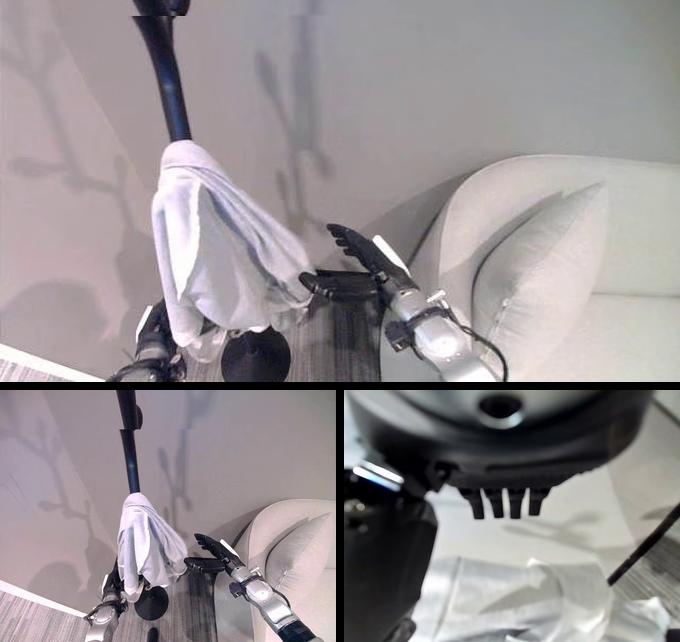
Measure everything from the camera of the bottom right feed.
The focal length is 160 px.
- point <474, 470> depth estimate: 6.5 cm.
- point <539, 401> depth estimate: 4.6 cm.
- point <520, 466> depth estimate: 6.4 cm.
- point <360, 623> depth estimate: 4.5 cm.
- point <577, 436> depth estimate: 5.1 cm.
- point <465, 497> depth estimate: 10.4 cm.
